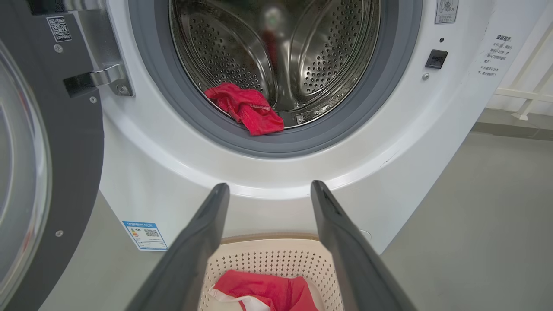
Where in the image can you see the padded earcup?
Not found
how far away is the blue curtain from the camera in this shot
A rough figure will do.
Not found
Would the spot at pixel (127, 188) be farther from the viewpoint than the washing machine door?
Yes
